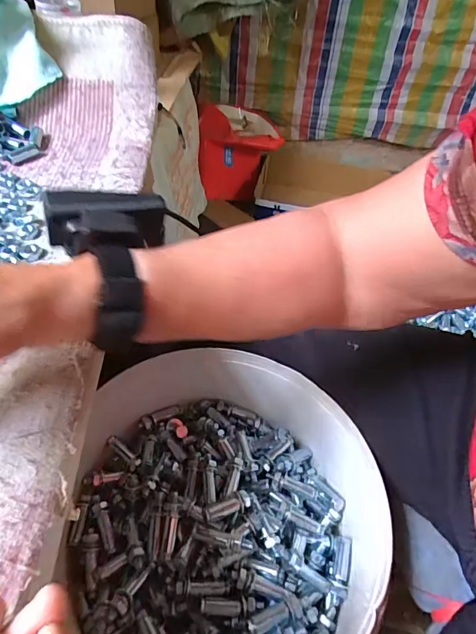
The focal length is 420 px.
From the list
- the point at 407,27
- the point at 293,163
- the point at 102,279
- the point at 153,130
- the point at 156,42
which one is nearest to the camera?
the point at 102,279

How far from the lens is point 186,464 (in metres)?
0.469

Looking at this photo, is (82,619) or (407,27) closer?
(82,619)

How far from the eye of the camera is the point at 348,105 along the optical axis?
4.337 ft

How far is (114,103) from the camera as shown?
507mm

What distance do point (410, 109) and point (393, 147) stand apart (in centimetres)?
14.5

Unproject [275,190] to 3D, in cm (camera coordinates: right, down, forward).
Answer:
(13.0, -44.9, 145.6)

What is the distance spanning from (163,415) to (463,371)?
33.6 centimetres

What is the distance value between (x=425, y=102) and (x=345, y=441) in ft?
4.196

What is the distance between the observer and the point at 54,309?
200 mm

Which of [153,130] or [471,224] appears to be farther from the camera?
[153,130]

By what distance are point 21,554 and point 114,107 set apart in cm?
48.9

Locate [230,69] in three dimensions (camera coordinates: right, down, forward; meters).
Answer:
(-0.024, -0.736, 1.203)

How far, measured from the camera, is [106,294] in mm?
212

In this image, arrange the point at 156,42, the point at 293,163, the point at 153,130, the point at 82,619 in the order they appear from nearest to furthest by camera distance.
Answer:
the point at 82,619 < the point at 153,130 < the point at 156,42 < the point at 293,163

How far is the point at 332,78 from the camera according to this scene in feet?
4.053

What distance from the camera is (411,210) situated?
0.237 m

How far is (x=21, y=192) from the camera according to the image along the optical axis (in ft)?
1.330

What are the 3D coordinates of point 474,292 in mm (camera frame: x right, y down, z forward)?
(141, -16, 259)

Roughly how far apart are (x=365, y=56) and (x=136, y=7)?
2.571ft

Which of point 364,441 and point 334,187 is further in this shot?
point 334,187

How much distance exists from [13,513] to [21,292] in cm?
11.3

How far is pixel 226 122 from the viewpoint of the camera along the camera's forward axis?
50.25 inches
